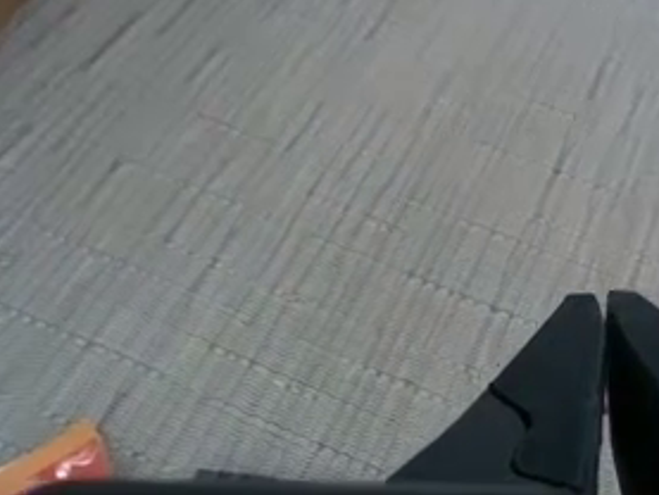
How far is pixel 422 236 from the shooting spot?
23.9 cm

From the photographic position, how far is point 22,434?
0.730 ft

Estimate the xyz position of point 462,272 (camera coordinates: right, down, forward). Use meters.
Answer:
(0.040, 0.008, 0.233)

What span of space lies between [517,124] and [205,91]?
4.15 inches

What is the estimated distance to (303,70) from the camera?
273 millimetres

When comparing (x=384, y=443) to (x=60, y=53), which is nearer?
(x=384, y=443)

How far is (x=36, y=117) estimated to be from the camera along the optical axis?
0.270 m

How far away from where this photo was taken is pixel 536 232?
0.237 metres

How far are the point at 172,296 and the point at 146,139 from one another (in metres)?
0.057

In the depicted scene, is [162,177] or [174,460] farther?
[162,177]

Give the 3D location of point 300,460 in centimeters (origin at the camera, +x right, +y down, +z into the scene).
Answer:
(-0.6, 5.5, 21.2)

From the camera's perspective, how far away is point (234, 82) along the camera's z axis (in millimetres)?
272

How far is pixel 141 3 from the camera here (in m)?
0.291

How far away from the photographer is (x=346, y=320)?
0.229m

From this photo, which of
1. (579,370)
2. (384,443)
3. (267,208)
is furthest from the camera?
(267,208)

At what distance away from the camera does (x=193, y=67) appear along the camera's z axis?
27.6cm

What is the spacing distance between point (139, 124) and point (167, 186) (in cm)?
2.7

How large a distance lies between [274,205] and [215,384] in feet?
0.188

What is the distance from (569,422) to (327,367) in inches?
6.28

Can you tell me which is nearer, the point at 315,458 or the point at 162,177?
the point at 315,458

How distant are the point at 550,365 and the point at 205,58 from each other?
223mm

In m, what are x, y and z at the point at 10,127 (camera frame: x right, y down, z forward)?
(-0.098, -0.039, 0.269)

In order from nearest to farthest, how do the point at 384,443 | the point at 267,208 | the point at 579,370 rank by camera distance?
the point at 579,370 → the point at 384,443 → the point at 267,208
